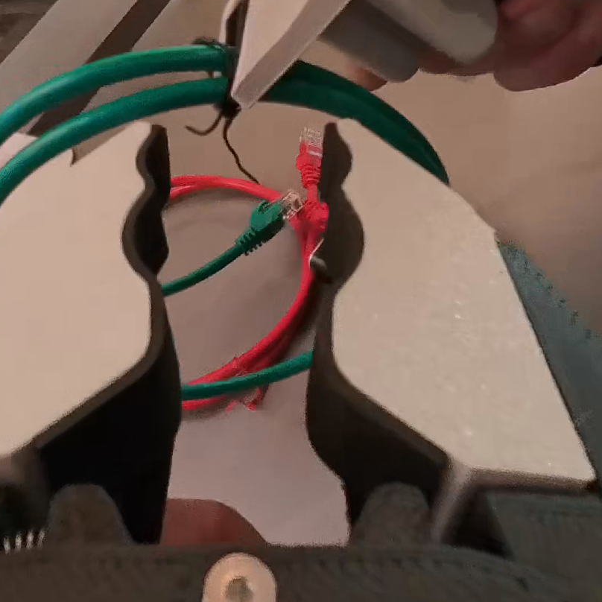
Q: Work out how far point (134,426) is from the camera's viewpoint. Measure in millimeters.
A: Approximately 73 mm.
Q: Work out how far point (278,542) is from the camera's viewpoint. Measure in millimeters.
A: Approximately 259 mm.
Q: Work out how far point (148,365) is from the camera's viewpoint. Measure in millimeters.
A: Approximately 74 mm.
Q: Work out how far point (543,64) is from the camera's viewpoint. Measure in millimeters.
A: Approximately 191 mm.
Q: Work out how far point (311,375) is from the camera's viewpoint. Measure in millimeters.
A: Approximately 80 mm.
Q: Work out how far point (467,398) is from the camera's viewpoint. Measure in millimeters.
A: Approximately 74 mm.
